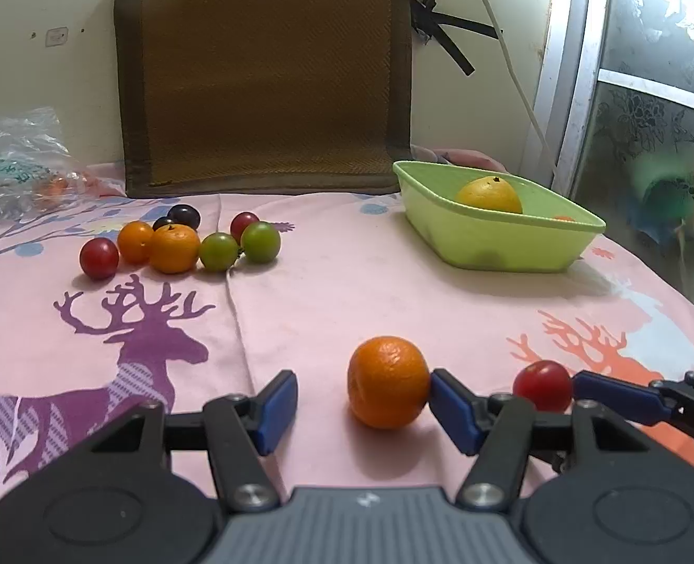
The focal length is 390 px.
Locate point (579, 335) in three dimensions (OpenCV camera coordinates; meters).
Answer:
(0.159, 0.036, 0.233)

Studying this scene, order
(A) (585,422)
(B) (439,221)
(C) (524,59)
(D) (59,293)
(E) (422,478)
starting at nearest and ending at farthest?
(A) (585,422), (E) (422,478), (D) (59,293), (B) (439,221), (C) (524,59)

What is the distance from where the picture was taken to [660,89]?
1.284 ft

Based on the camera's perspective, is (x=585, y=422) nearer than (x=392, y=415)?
Yes

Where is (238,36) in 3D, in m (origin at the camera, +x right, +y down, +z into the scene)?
(-0.137, -0.301, 0.399)

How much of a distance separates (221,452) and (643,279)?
0.433 m

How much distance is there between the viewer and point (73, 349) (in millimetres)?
171

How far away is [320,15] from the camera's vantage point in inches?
16.21

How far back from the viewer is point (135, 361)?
0.172 m

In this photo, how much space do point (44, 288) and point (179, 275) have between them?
0.106m

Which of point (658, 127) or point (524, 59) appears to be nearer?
point (658, 127)

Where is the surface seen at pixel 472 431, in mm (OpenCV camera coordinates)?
(35, 42, 99)

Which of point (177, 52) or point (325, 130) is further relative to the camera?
point (325, 130)

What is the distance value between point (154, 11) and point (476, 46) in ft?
1.547

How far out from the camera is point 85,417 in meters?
0.137

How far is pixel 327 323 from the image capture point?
21.9 cm

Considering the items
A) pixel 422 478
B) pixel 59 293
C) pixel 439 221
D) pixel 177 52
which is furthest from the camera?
pixel 177 52

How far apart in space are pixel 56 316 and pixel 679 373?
42.3 cm

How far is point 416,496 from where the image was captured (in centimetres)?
5.9

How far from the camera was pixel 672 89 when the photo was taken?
37.1cm

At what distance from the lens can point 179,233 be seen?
24.4 cm

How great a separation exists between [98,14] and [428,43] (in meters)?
0.463

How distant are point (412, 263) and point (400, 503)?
0.816ft
